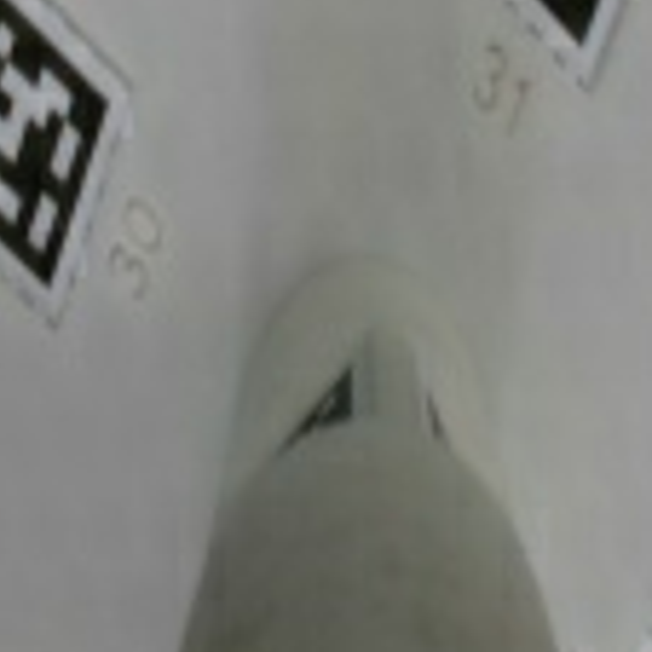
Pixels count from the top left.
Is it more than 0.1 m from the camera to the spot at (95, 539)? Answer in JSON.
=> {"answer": true}
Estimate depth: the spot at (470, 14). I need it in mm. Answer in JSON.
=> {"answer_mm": 145}
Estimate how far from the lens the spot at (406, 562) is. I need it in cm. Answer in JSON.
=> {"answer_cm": 7.7}
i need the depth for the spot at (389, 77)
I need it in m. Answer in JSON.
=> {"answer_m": 0.146}
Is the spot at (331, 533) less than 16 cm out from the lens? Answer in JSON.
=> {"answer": true}
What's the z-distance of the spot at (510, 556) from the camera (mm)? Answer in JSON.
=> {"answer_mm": 88}
